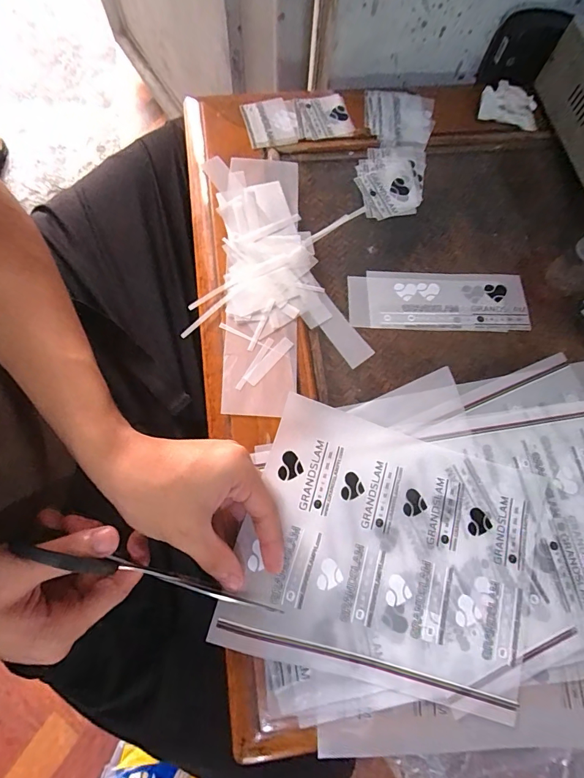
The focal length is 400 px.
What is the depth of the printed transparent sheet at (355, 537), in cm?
31.6
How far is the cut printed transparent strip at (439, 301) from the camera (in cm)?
40.6
